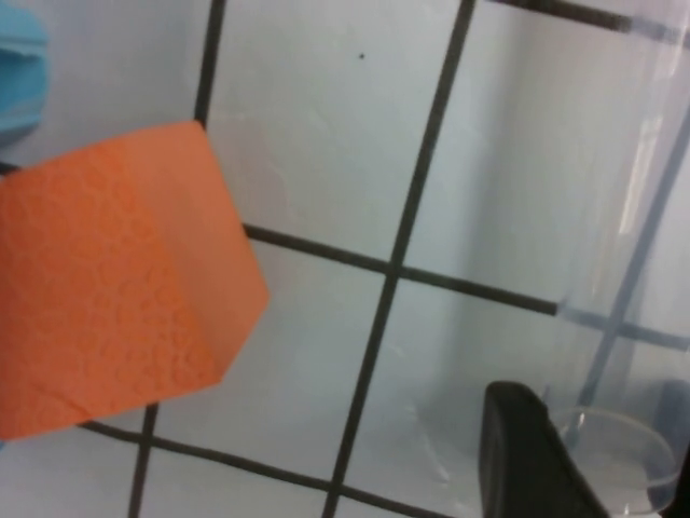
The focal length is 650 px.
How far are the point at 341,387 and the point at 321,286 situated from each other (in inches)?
0.77

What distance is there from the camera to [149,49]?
0.349ft

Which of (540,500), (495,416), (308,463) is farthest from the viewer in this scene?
(308,463)

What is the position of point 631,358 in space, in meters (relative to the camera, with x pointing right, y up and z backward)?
(0.049, -0.016, -0.113)

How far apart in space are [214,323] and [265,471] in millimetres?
50

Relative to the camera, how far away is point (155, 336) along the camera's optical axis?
8.2cm

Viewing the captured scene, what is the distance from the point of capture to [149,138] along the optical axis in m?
0.084

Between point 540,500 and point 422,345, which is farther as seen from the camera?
point 422,345

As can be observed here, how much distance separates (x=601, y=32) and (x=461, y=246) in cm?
3.9

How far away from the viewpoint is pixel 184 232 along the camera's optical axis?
0.282 ft

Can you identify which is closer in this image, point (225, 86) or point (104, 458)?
point (225, 86)

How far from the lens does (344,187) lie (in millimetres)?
110

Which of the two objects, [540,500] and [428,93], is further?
[428,93]

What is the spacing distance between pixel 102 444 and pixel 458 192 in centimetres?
8.3

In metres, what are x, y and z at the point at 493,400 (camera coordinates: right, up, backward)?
(0.023, -0.021, -0.104)

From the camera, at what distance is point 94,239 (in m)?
0.080

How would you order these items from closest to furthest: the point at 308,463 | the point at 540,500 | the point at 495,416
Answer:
the point at 540,500 → the point at 495,416 → the point at 308,463

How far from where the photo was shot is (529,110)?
10.4cm

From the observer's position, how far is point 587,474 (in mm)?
118

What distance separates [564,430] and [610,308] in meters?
0.024

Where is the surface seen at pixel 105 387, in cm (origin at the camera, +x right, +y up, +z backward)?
(-3.1, -1.6, -8.5)

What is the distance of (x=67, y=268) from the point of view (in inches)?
3.19
